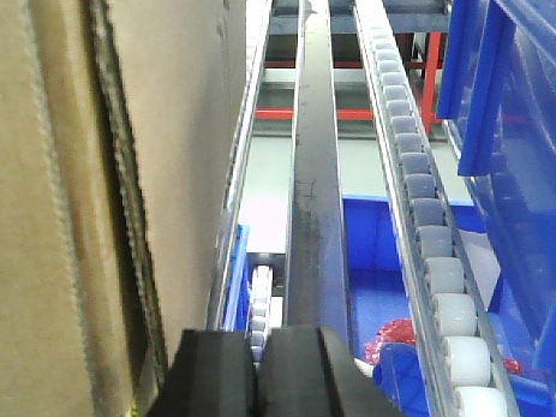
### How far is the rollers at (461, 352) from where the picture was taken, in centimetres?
about 36.5 centimetres

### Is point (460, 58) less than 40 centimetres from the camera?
no

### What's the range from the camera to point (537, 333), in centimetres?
about 34.7 centimetres

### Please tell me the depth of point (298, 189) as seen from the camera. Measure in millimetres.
about 453 millimetres

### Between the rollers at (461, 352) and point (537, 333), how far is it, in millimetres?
about 43 millimetres

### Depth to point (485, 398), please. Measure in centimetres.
about 33.7 centimetres

